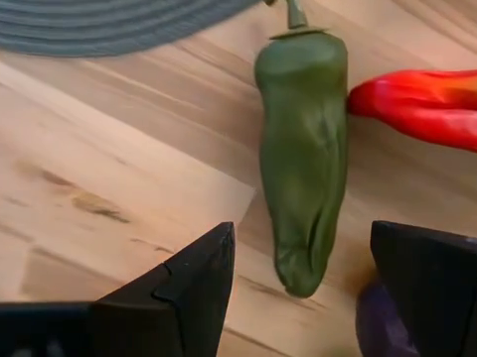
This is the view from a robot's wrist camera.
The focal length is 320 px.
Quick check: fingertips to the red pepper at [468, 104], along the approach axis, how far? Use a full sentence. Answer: The axial distance from the jaws to the red pepper at [468, 104] is 2.5 centimetres.
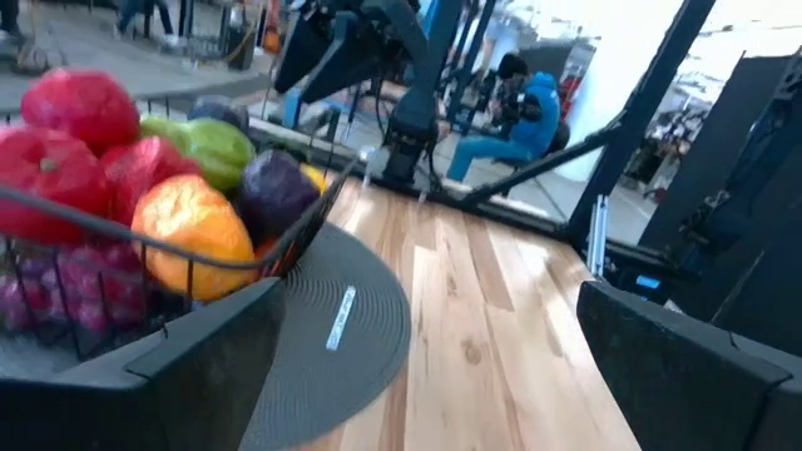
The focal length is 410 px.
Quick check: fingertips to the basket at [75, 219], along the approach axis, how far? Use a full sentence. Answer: The axial distance from the jaws to the basket at [75, 219] is 8.7 centimetres.
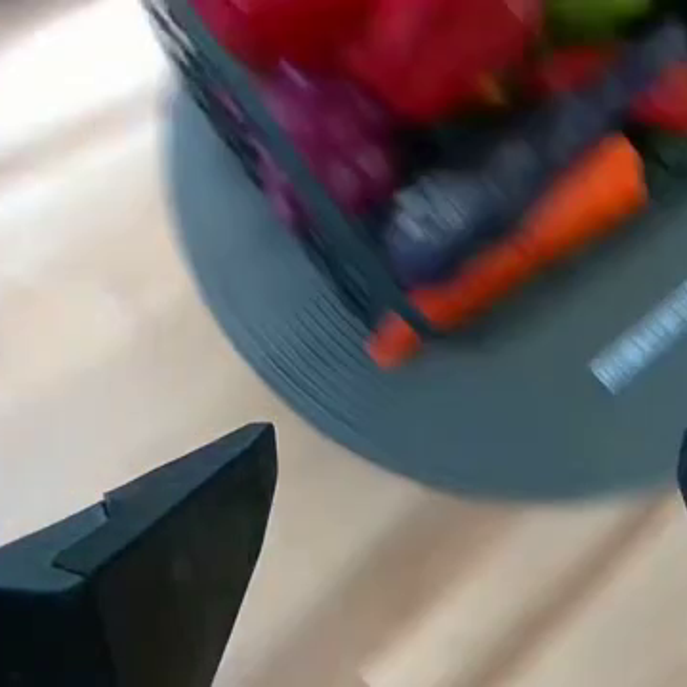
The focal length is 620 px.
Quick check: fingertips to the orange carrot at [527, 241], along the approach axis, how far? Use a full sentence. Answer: The axial distance from the jaws to the orange carrot at [527, 241] is 15.8 centimetres.
